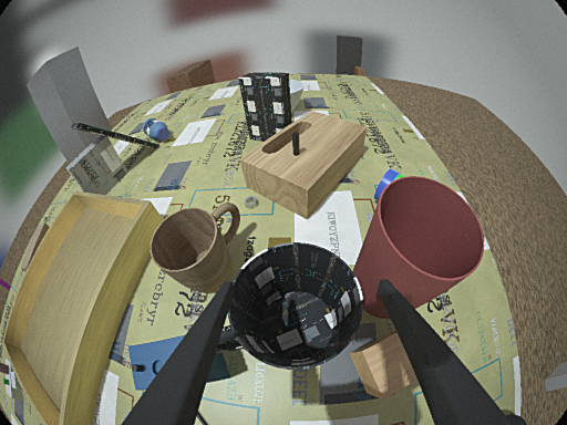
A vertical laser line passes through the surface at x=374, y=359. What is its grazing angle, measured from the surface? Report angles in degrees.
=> 90 degrees.
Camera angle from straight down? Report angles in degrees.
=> 40 degrees.
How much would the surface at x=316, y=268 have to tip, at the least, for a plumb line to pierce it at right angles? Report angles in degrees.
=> 87 degrees.
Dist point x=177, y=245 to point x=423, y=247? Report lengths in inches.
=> 11in.
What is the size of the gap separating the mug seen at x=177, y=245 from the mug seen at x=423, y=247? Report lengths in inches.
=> 5in.
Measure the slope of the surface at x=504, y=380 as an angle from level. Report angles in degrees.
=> 0 degrees.
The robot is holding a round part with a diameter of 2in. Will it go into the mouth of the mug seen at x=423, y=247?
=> Yep.
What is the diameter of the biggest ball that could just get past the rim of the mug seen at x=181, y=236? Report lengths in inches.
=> 3in.
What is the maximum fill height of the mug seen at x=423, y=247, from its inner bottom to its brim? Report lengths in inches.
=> 4in.
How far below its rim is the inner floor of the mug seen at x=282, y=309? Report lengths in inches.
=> 3in.
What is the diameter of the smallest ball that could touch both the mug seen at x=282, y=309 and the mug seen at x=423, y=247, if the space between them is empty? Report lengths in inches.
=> 1in.
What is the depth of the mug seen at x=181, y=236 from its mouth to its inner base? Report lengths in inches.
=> 3in.
